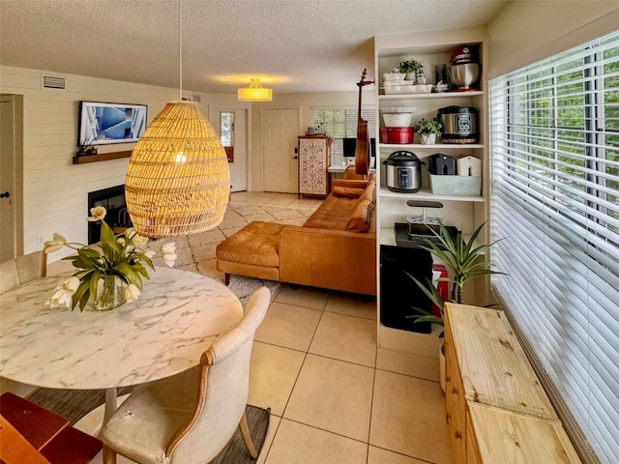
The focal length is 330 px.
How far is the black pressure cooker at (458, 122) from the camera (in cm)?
217.4
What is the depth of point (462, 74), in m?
2.096
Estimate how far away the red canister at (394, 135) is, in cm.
230.5
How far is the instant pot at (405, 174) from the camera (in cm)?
229.7
